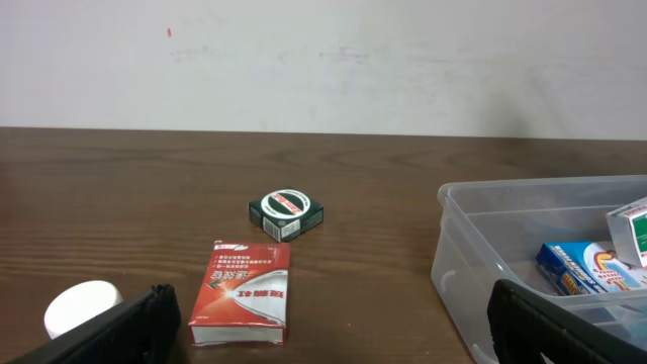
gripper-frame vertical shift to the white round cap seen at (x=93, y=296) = Down 5.2 centimeters
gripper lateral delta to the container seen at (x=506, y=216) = Right 17.4 centimeters
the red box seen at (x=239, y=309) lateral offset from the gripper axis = Left 6.7 centimeters
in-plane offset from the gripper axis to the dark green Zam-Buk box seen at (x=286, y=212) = Left 4.4 centimeters, then down 11.7 centimeters
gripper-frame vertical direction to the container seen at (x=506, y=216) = Down
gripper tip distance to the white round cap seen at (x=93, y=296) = 13.9 centimeters
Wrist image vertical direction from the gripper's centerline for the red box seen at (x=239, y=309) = Down
